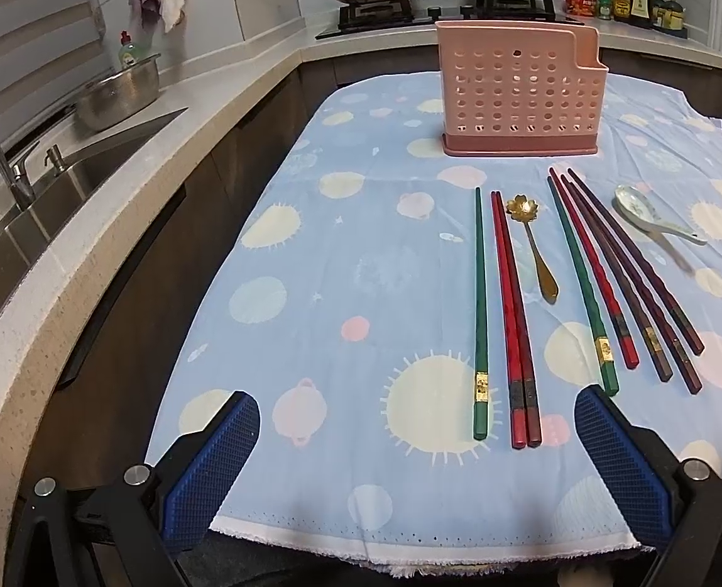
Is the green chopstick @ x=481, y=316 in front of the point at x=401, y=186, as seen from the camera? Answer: Yes
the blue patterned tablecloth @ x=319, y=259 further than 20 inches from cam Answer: No
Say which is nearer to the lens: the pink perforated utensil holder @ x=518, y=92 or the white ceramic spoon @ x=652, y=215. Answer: The white ceramic spoon
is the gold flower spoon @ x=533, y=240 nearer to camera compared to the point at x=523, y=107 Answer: Yes
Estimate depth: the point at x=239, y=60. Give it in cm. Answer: ~86.0 centimetres
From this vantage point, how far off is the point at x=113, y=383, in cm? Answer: ~32.4 centimetres
